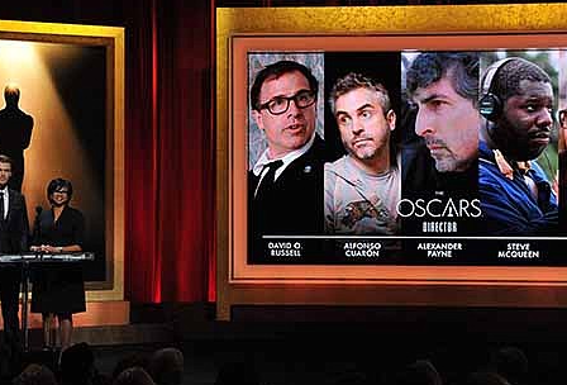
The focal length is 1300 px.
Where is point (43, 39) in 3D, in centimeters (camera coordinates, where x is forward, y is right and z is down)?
(970, -178, -113)

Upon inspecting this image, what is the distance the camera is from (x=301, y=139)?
9.66m

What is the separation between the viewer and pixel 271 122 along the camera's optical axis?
9680 millimetres

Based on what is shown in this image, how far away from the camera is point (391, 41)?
9.62m

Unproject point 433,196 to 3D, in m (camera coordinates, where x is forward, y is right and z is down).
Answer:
(9.51, 1.09, 0.03)

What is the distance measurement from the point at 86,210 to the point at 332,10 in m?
2.38

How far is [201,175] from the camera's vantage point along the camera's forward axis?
34.4ft

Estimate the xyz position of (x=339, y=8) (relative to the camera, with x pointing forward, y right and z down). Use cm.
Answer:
(963, 42, -136)

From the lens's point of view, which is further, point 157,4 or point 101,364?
point 157,4

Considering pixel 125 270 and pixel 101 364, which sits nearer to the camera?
pixel 101 364

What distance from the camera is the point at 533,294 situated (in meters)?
9.42

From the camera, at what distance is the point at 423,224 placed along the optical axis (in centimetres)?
952

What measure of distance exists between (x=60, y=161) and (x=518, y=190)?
340cm

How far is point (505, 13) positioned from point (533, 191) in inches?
51.9

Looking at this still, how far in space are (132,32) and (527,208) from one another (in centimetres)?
342

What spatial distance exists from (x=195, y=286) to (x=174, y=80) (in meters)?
1.67

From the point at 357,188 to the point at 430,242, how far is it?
2.19 feet

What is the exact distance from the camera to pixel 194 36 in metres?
10.4

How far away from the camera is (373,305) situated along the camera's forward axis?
968 cm

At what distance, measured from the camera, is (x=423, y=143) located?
9547 mm
